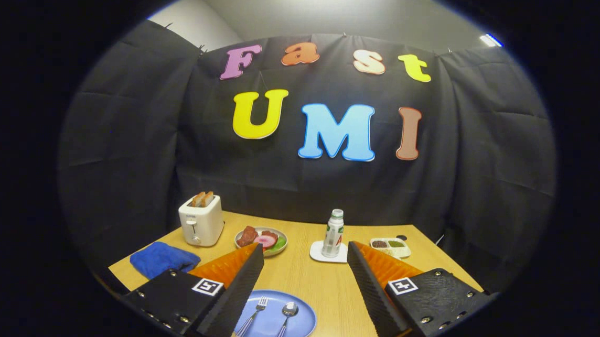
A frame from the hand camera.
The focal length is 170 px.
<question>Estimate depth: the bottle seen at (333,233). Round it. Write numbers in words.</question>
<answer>forty-six centimetres</answer>
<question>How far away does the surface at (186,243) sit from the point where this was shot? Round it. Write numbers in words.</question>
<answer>forty-two centimetres</answer>
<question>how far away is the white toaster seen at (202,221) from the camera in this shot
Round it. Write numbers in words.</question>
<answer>forty-four centimetres</answer>
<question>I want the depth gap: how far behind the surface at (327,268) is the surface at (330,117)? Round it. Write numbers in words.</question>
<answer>twenty-five centimetres</answer>
